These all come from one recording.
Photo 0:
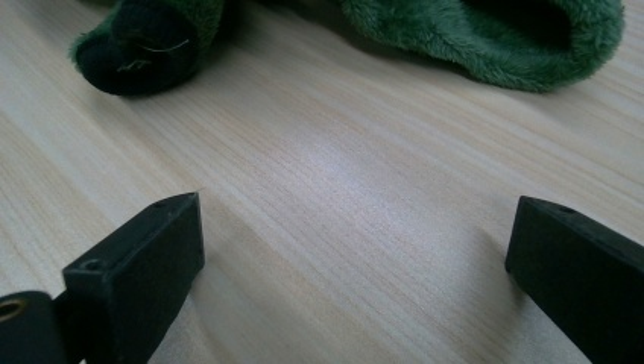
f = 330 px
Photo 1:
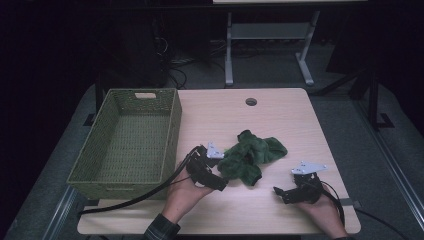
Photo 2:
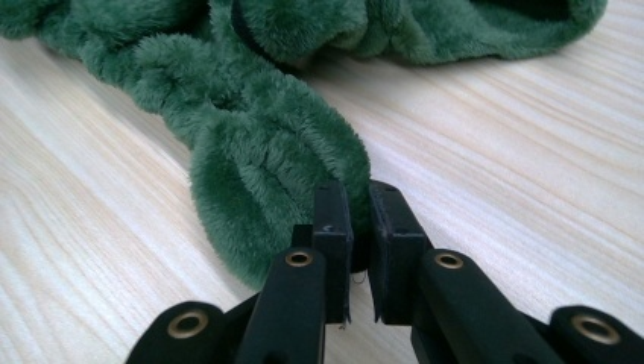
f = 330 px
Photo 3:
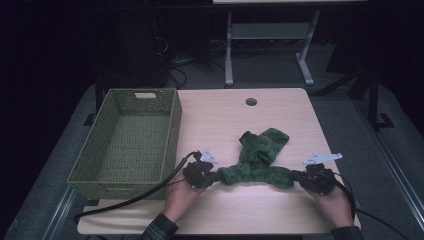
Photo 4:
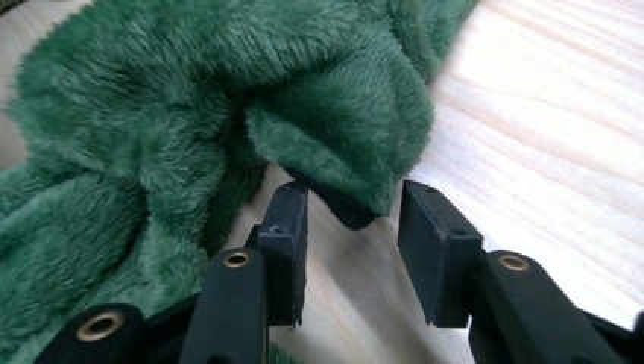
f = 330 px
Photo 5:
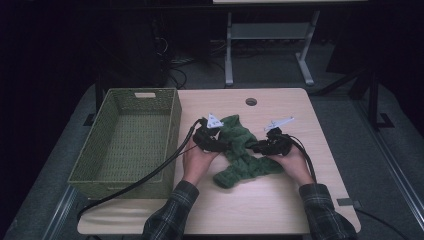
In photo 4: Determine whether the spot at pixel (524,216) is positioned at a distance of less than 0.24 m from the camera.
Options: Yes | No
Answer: Yes
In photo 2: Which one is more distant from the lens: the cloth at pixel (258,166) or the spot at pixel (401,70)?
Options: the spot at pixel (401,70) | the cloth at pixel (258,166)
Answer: the spot at pixel (401,70)
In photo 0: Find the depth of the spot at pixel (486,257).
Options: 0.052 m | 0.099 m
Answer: 0.099 m
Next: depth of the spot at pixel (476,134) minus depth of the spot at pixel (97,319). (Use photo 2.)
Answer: 0.028 m.
